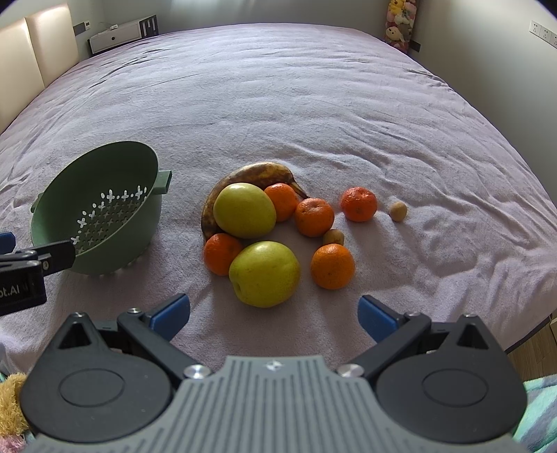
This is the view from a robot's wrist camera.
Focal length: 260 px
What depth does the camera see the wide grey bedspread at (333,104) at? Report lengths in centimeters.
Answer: 51.3
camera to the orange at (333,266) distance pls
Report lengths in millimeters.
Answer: 261
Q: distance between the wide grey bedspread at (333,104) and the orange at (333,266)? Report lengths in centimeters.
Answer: 41.1
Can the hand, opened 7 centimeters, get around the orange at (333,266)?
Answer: yes
